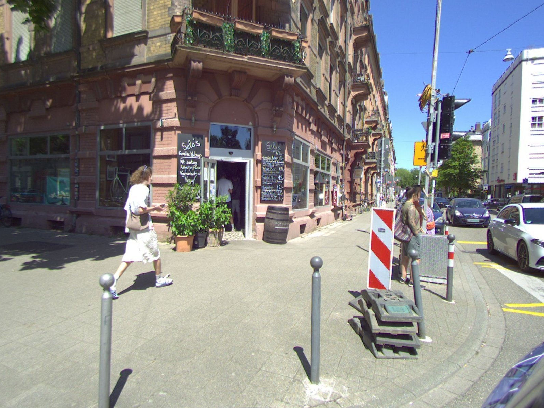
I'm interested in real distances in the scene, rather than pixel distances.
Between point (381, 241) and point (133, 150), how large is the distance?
22.5ft

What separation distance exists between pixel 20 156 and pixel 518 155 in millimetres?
51677

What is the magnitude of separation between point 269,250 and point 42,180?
7.77 metres

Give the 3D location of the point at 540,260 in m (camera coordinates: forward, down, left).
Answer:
(6.84, 1.05, -5.16)

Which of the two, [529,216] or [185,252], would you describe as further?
[529,216]

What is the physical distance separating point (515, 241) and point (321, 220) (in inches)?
304

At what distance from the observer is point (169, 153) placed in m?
8.19

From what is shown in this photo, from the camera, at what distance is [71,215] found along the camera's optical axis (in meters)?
9.42

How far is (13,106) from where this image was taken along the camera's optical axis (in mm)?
10501

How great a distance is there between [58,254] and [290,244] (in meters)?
5.36

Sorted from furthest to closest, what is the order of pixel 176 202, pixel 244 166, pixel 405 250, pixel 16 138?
pixel 16 138
pixel 244 166
pixel 176 202
pixel 405 250

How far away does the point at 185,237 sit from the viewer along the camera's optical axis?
7.47 metres

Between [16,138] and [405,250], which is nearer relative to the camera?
[405,250]

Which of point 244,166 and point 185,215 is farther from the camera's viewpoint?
point 244,166

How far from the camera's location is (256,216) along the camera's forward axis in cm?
915

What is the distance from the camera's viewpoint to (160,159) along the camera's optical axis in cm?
826

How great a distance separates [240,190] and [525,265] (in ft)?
21.7

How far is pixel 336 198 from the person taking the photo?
16.8m

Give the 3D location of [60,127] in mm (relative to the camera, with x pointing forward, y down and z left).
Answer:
(9707, -2202, 6322)

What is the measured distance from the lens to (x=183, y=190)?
7572 mm

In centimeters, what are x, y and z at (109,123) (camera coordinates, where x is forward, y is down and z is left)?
(885, -210, 437)

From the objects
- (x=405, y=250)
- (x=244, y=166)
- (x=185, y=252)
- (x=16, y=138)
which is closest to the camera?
(x=405, y=250)

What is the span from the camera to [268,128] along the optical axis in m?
9.26
